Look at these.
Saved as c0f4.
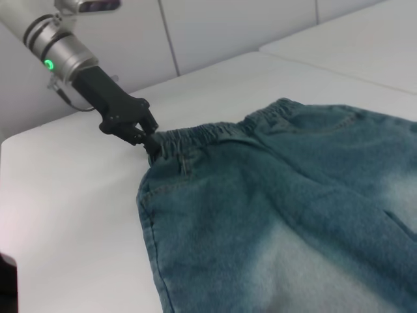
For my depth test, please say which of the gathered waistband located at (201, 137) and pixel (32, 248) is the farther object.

The gathered waistband located at (201, 137).

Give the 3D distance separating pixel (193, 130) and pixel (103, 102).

12.9 centimeters.

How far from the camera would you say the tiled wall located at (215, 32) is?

89.2 centimeters.

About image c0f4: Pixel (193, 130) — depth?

56.8 centimeters.

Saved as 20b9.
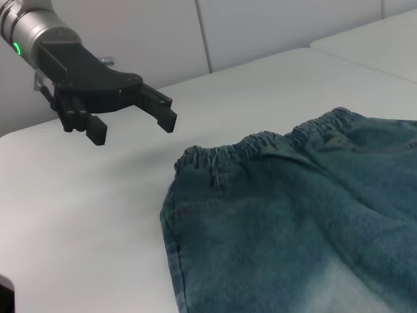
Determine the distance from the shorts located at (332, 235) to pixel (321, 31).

63.1 centimeters.

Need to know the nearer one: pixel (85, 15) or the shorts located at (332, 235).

The shorts located at (332, 235).

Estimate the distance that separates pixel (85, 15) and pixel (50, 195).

34.1 centimeters.

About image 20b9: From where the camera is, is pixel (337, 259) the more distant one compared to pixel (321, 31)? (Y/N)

N.

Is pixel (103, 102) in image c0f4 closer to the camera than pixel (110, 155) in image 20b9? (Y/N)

Y.

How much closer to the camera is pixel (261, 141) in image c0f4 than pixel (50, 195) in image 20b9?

9.3 centimeters.

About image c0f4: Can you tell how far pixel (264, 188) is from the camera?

44.7 centimeters.

